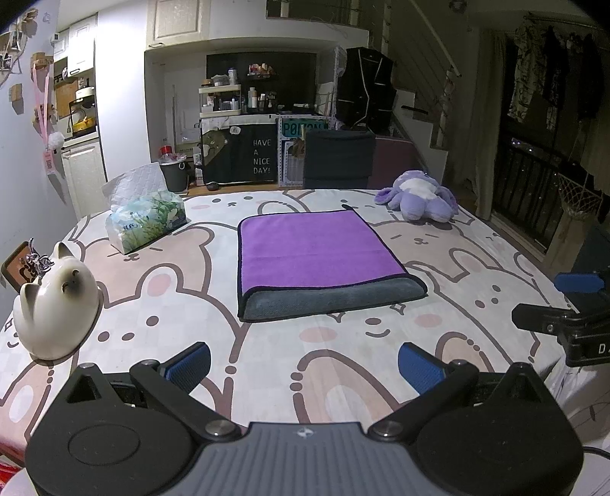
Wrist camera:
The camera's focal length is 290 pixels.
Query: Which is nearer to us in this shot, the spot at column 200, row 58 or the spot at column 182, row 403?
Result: The spot at column 182, row 403.
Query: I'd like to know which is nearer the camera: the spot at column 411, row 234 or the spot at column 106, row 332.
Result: The spot at column 106, row 332.
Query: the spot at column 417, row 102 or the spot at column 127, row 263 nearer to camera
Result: The spot at column 127, row 263.
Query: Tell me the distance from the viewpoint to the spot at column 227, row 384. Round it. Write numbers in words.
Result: Twelve inches.
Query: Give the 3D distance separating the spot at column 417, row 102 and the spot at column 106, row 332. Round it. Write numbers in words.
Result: One hundred three inches.
